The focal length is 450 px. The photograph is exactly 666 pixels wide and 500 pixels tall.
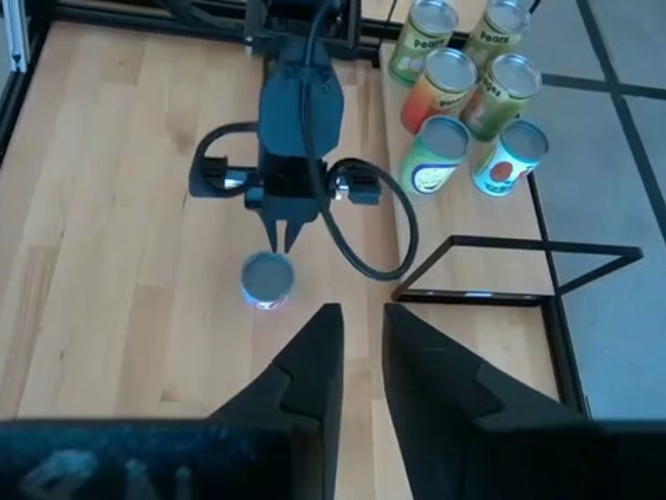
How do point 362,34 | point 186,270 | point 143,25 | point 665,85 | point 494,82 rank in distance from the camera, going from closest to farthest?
point 186,270 → point 494,82 → point 143,25 → point 362,34 → point 665,85

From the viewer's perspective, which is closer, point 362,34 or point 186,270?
point 186,270

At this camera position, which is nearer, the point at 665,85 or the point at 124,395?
the point at 124,395

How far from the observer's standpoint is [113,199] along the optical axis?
0.56 metres

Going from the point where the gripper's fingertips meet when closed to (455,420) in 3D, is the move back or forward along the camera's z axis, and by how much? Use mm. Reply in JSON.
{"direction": "back", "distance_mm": 48}

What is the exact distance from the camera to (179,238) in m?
0.56

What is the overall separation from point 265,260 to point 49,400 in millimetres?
277

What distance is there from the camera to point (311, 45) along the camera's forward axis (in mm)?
301

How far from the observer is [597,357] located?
1561 millimetres

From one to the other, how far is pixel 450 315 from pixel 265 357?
0.24 m

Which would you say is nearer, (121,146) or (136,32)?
(121,146)

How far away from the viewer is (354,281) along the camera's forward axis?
58.1 cm

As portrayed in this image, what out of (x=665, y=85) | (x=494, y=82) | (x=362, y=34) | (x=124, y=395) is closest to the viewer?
(x=124, y=395)

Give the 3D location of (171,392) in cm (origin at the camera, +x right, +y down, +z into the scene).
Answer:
(-17.9, 15.7, 48.5)

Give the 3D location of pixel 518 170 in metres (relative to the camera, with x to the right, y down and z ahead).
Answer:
(0.230, -0.100, 0.568)

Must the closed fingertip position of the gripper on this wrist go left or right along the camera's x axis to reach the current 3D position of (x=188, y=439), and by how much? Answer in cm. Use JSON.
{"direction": "left", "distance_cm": 1.6}

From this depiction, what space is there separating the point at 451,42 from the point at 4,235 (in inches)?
29.29

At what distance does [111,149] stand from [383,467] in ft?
1.73

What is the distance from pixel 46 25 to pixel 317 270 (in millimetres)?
557

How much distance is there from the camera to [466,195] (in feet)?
2.02

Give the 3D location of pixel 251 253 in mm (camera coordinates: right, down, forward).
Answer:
(-104, 4, 569)

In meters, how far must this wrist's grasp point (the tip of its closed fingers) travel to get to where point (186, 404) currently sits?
0.44

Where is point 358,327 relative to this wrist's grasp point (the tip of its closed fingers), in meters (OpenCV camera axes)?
(0.026, 0.077, 0.447)

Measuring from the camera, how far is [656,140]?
82.45 inches

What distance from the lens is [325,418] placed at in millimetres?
60

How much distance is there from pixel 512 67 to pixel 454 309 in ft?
1.07

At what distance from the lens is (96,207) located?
55.4 centimetres
